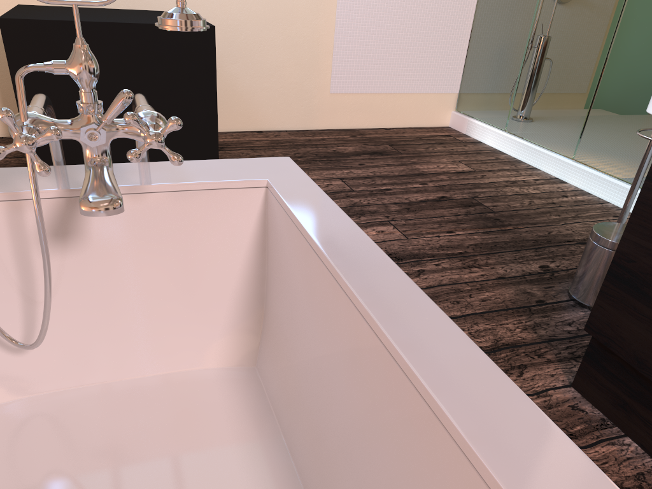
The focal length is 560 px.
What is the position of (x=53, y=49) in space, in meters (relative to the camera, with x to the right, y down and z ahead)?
(-1.16, -0.93, 2.41)

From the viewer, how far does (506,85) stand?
3884 mm

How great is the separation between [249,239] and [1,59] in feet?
9.94

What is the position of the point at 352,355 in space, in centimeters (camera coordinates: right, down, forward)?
(3, 12, 75)

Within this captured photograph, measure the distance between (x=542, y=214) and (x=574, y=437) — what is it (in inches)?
65.4

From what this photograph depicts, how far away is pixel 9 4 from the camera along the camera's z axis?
3194mm

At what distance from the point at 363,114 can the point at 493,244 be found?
208cm

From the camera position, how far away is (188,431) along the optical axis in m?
1.00

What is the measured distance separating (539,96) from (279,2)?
1.79 meters

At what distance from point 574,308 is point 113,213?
5.87 ft

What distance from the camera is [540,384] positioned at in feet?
5.43

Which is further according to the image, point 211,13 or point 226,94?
point 226,94

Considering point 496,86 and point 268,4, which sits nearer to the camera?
point 268,4

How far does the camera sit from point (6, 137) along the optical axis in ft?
11.5

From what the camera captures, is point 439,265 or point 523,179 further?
point 523,179

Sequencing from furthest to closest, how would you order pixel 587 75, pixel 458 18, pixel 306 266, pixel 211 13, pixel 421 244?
pixel 458 18
pixel 211 13
pixel 587 75
pixel 421 244
pixel 306 266

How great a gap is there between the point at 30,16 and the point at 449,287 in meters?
2.12

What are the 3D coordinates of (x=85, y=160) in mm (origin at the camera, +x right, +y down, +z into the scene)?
(-344, -152, 809)

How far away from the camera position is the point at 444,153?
381 centimetres

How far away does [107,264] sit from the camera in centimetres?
104

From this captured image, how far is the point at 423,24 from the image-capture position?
406 cm

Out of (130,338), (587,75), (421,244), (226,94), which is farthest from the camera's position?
(226,94)

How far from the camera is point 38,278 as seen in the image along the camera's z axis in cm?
101
